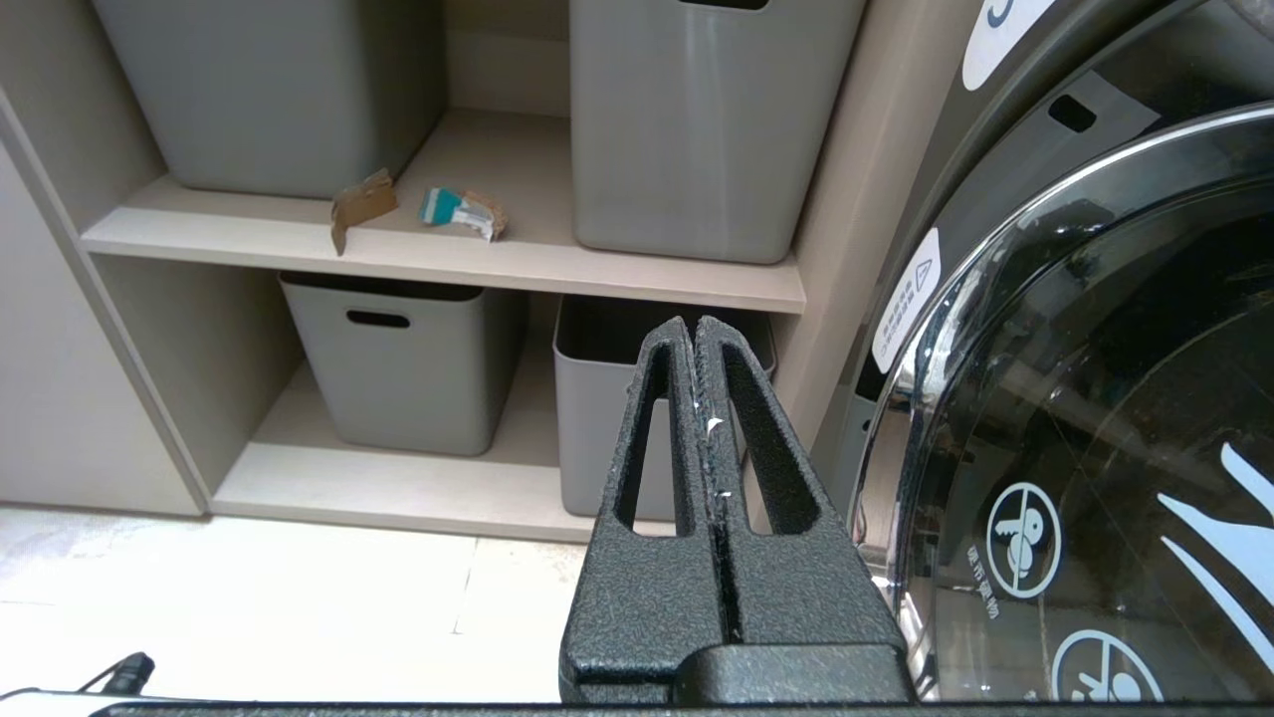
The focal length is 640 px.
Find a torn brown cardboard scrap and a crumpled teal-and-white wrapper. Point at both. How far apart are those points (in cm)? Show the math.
Torn brown cardboard scrap: pixel (362, 204), depth ≈ 72.0 cm
Crumpled teal-and-white wrapper: pixel (463, 212), depth ≈ 73.2 cm
Difference across the image ≈ 11.1 cm
Depth difference = 73.2 - 72.0 = 1.2 cm
Straight-line distance = √(difference across the image² + depth difference²) = √(11.1² + 1.2²) = 11.2 cm
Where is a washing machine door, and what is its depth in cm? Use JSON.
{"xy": [1095, 448], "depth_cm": 27.8}
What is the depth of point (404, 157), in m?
0.807
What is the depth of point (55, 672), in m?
0.752
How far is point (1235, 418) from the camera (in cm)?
22.2
